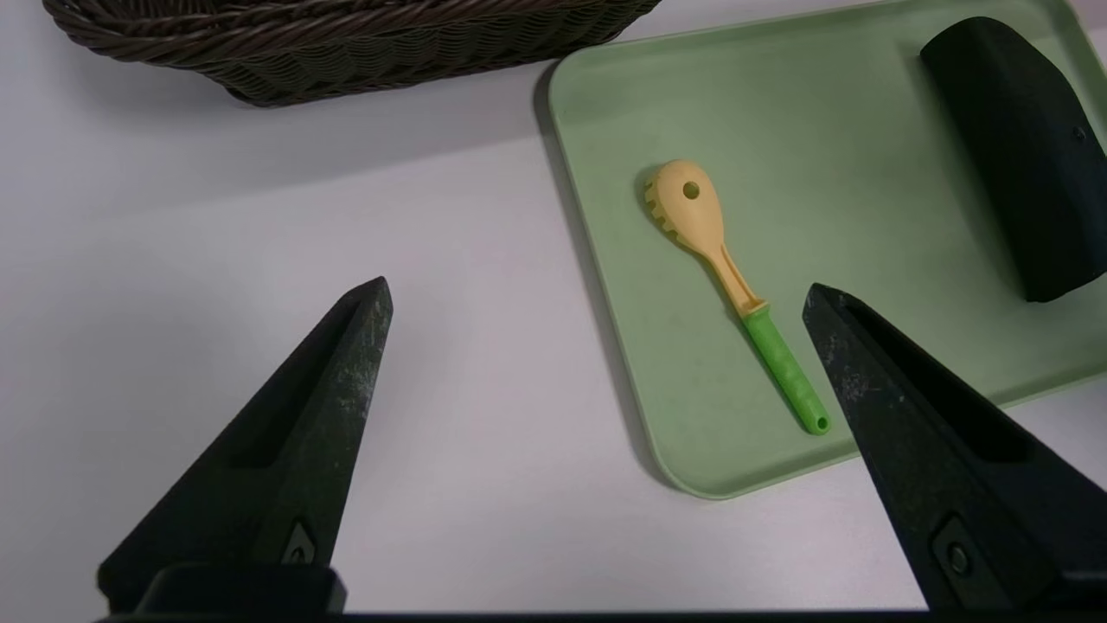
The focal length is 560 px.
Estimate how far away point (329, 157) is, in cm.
31.4
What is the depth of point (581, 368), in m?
0.303
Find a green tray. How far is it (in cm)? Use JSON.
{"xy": [790, 100], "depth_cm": 35.5}
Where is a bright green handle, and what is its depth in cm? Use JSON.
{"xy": [778, 357], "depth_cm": 30.5}
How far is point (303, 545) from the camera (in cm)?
7.8
